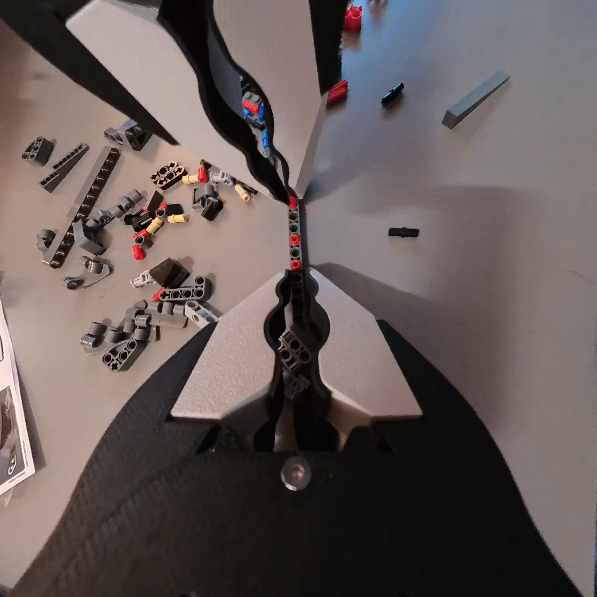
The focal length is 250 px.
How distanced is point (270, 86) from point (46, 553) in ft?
0.407

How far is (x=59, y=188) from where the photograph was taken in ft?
0.669

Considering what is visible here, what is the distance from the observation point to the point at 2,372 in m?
0.173

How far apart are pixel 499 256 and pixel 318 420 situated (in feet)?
0.435

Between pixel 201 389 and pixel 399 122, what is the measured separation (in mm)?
193

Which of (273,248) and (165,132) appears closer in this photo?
(165,132)

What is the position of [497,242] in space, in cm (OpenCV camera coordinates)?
(11.0, -3.1, 13.8)

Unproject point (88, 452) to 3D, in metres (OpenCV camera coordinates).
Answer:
(-0.128, 0.094, 0.153)

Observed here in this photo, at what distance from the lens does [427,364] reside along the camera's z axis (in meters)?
0.077

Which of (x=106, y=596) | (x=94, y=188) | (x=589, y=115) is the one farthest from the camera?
(x=94, y=188)

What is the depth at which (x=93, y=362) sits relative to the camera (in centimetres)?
16.5

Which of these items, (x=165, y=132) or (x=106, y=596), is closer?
(x=106, y=596)

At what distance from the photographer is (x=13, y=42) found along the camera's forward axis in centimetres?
25.7

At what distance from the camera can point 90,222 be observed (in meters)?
0.182

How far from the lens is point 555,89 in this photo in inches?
5.91

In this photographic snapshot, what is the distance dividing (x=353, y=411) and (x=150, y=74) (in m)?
0.115

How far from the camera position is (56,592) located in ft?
0.119

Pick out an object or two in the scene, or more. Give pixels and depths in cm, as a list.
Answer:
- grey wedge (474, 100): 15.0 cm
- dark beam (295, 253): 15.4 cm
